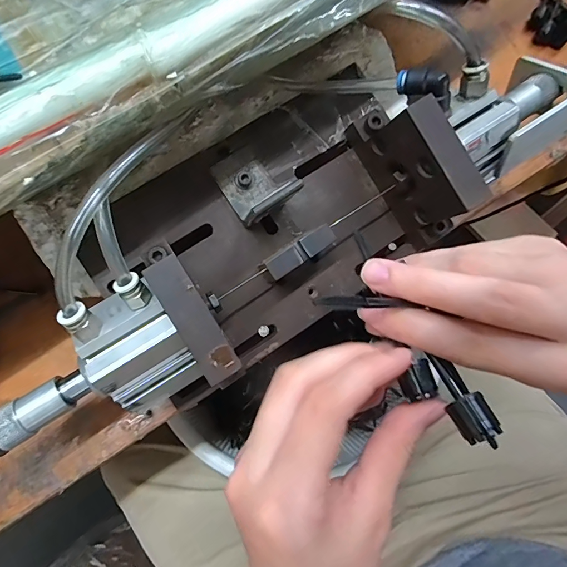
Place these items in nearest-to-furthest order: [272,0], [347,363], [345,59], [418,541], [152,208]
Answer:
[347,363] → [272,0] → [152,208] → [345,59] → [418,541]

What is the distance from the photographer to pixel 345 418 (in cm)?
14.5

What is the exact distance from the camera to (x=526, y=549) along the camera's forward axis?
32.4cm

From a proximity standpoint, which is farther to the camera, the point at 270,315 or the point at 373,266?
the point at 270,315

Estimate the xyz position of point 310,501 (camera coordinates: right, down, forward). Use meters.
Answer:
(0.009, 0.075, 0.137)

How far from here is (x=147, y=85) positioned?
0.585ft

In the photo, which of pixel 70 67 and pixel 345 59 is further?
pixel 345 59

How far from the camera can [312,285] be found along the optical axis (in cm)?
28.3

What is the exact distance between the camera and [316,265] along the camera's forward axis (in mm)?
284

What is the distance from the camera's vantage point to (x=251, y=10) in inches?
7.30

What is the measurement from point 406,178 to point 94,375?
0.222 metres

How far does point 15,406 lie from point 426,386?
215 mm

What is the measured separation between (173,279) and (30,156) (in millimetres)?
88

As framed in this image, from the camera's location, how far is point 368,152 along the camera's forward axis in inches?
10.92

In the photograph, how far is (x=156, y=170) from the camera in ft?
0.890

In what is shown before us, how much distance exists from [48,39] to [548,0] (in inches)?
18.20

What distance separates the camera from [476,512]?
377mm

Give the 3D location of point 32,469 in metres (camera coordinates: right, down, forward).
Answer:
(-0.179, 0.132, 0.260)

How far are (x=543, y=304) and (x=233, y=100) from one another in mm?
242

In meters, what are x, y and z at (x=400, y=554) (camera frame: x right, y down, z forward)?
(0.102, 0.241, 0.361)

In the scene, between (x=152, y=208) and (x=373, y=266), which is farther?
(x=152, y=208)

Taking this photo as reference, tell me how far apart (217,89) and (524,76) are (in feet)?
0.795

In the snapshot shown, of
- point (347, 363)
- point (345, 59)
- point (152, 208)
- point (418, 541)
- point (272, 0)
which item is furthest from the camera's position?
point (418, 541)
